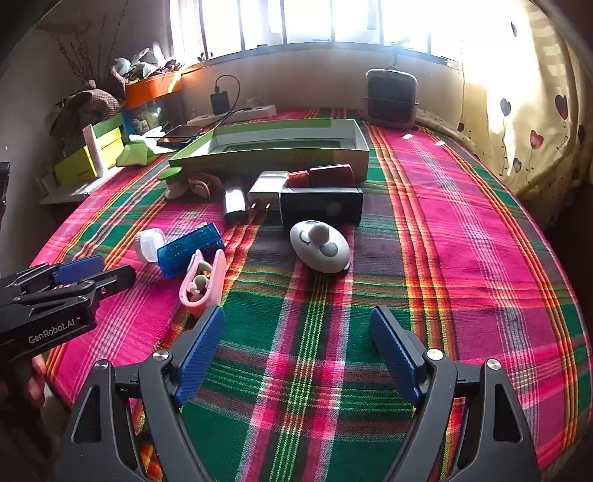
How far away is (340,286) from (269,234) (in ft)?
0.24

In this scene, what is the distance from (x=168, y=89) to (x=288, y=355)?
0.81m

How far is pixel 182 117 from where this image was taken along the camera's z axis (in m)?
0.67

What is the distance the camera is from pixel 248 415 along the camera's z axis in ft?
0.28

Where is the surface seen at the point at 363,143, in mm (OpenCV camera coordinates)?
(81, -126, 244)

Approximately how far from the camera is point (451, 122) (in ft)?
1.52

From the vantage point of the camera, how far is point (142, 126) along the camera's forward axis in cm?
54.7

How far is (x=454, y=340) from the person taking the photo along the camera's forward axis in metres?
0.10

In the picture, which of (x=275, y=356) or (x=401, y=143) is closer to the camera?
(x=275, y=356)

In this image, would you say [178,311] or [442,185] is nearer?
[178,311]

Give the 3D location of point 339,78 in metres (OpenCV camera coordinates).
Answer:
(0.126, -0.485, 0.507)

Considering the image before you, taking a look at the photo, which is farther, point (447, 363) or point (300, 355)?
point (300, 355)

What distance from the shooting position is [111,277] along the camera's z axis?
0.12 metres

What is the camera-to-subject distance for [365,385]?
93 millimetres

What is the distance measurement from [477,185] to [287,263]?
0.28m

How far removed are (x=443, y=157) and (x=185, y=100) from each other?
2.696ft

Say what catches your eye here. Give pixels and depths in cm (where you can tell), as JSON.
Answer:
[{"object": "table", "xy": [463, 260], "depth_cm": 14.4}, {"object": "shallow box", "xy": [356, 147]}, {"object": "capped bottle", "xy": [322, 175], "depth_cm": 19.1}, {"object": "power strip", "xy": [237, 113], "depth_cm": 51.7}, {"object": "round jar", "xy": [150, 245], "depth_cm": 15.2}, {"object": "small fan", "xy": [391, 96], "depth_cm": 36.2}]

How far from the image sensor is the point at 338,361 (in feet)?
0.34
